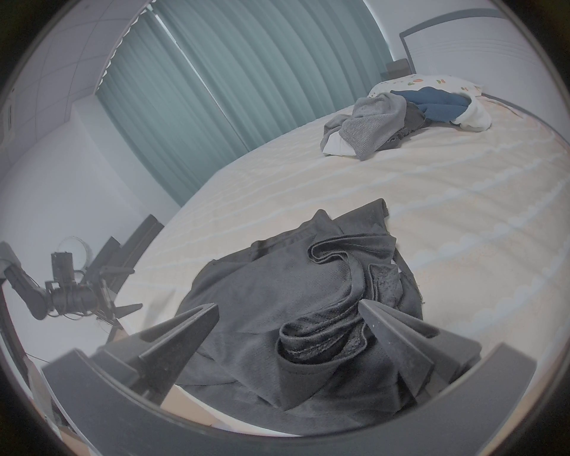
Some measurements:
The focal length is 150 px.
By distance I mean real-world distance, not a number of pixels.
- Distance (pixel (178, 160), pixel (248, 148)): 103.3 centimetres
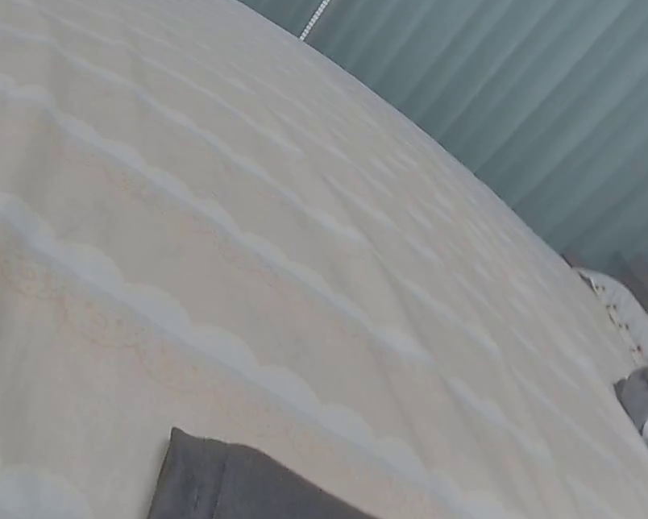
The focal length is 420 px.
- Distance (pixel (89, 205), pixel (168, 171)): 6.1 centimetres
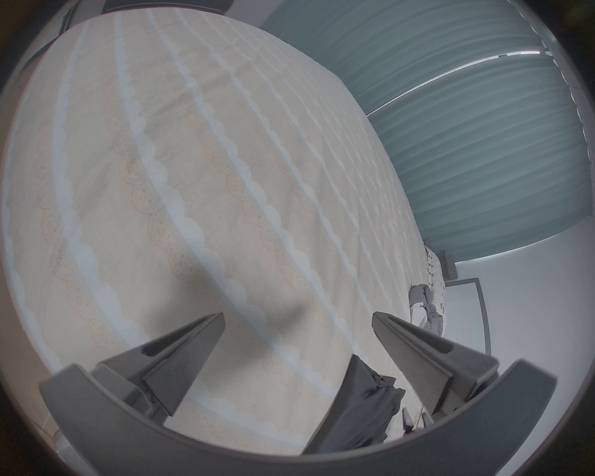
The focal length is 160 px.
- Distance (pixel (211, 162), pixel (419, 125)): 157.8 centimetres
